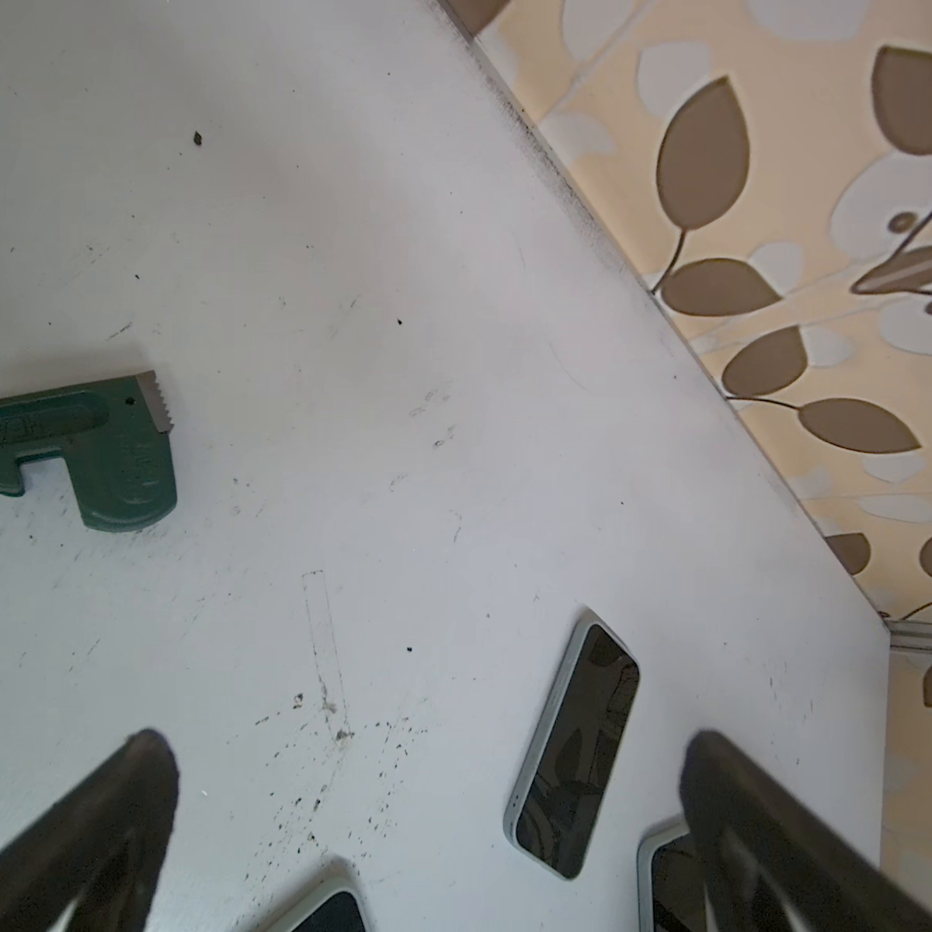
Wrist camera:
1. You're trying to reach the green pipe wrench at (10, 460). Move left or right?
Hmm, left.
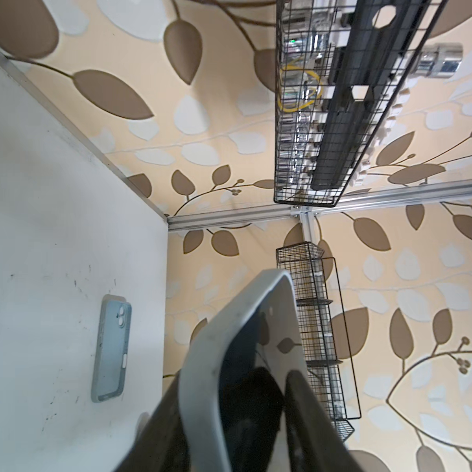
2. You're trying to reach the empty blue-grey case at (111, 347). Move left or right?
Hmm, left.
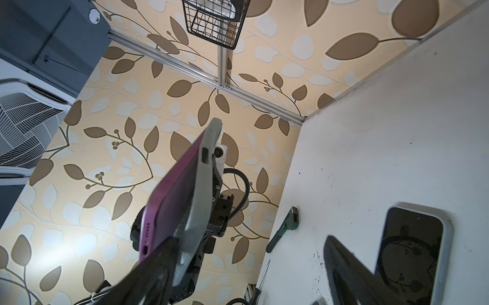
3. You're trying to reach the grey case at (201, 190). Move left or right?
Hmm, left.
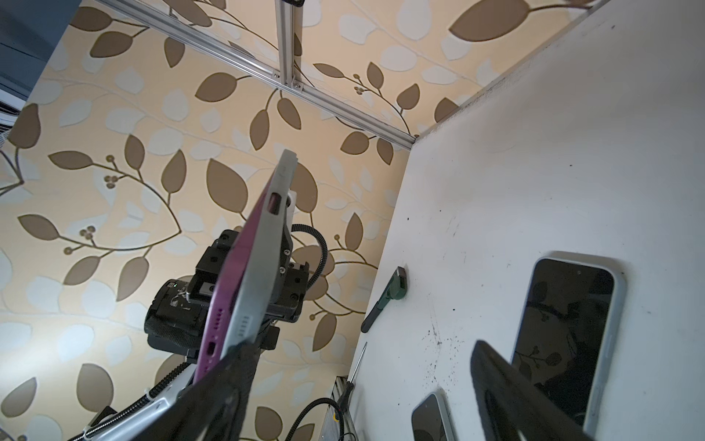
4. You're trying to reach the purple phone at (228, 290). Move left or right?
Hmm, left.
